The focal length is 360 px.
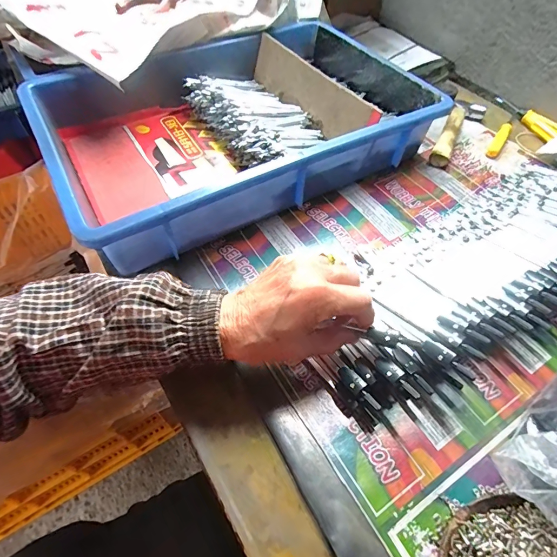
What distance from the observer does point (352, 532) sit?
236 mm

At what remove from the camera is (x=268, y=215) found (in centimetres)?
40.7

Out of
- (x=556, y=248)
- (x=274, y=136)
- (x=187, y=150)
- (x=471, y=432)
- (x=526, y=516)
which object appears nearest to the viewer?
(x=526, y=516)

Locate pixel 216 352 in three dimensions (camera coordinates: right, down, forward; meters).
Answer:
(-0.042, 0.050, 0.244)

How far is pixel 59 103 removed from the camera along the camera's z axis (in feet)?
1.46

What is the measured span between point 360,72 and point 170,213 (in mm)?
378

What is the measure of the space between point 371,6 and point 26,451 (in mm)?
960

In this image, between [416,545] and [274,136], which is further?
[274,136]

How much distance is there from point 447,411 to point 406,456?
0.05 m

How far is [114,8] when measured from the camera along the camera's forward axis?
1.588ft

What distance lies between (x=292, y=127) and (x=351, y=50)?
0.16m

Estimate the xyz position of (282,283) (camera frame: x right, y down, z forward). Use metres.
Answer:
(0.003, 0.003, 0.245)

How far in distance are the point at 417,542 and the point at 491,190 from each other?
389 millimetres

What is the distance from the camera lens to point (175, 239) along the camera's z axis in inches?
13.54

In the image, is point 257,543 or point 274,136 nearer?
point 257,543

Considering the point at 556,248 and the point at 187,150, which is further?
the point at 187,150

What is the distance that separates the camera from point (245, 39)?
509mm

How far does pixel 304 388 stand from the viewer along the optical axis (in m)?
0.30

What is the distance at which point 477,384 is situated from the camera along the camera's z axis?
0.30 meters

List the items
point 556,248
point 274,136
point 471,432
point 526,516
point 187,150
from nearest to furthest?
point 526,516 < point 471,432 < point 556,248 < point 274,136 < point 187,150

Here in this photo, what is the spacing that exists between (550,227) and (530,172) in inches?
4.95

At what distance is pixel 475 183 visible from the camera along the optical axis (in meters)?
0.46

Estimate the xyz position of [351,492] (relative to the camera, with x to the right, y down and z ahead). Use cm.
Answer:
(5.1, 14.9, 25.1)
